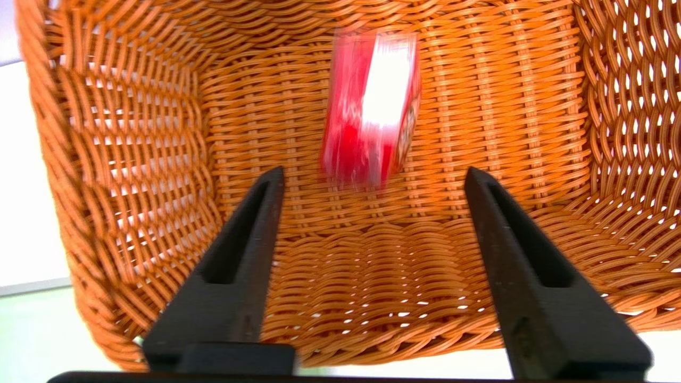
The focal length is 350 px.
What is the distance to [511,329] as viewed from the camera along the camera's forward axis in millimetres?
87

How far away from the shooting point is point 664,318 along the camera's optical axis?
0.124 meters

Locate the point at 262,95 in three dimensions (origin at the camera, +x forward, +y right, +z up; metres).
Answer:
(0.223, -0.052, 0.064)

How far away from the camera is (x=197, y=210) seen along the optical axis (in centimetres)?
21.6

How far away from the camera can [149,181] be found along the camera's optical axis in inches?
7.41

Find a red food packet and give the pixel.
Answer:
[369, 106]

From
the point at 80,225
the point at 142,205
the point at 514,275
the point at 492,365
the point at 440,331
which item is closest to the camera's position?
the point at 514,275

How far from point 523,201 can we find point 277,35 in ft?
0.594

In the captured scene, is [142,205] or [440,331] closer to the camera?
[440,331]

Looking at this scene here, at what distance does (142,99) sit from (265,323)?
5.46 inches

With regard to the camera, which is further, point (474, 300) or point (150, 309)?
point (150, 309)

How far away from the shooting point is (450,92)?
0.680 ft

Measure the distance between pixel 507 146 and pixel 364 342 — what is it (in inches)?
5.62

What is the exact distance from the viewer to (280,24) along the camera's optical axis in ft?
0.669

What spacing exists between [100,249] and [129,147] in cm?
5.5

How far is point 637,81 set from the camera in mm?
169

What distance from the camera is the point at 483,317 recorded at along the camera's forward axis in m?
0.134

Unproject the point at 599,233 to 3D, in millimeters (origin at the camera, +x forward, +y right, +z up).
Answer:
(172, 129, -20)
